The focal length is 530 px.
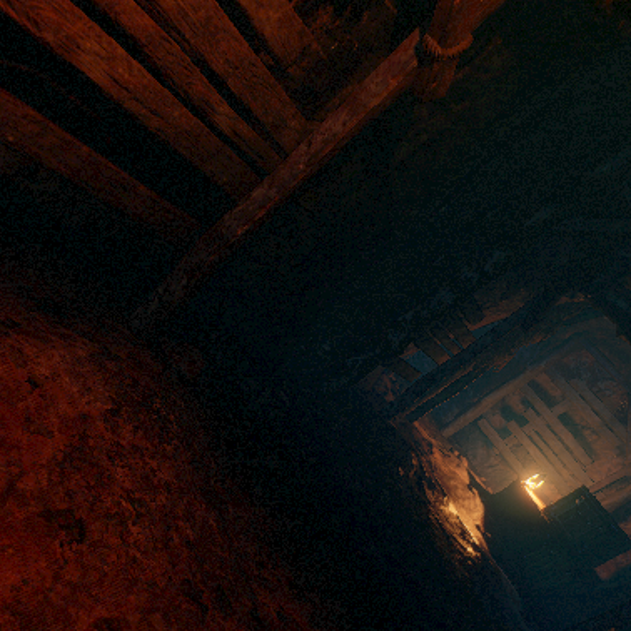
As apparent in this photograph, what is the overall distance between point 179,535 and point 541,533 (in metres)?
9.07

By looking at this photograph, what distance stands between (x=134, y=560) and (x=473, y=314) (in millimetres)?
6829

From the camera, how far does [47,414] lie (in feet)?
9.09

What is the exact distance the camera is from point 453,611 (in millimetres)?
5713

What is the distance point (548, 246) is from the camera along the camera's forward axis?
865 centimetres

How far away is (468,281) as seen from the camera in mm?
6746

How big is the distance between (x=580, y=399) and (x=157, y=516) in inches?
511

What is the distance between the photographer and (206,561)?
9.70 ft

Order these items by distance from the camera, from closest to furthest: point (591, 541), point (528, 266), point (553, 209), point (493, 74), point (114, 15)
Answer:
point (114, 15)
point (493, 74)
point (553, 209)
point (528, 266)
point (591, 541)

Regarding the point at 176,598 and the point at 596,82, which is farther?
the point at 596,82

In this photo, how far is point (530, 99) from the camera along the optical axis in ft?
18.5

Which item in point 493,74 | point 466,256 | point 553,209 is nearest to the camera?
point 493,74

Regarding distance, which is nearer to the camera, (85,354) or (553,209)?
(85,354)

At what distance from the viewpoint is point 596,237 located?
299 inches

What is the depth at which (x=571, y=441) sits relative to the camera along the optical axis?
528 inches

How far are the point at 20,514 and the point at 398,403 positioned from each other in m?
7.76

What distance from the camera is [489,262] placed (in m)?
6.70

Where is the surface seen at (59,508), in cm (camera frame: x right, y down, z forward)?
(-126, 95, 240)

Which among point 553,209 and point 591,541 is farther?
point 591,541

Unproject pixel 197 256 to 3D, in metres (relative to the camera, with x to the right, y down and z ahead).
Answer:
(-0.89, -0.42, 4.00)

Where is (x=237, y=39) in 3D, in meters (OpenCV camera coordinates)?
(-0.46, -1.50, 3.19)

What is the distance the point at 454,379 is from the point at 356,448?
4.33 meters

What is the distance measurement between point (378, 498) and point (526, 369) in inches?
350
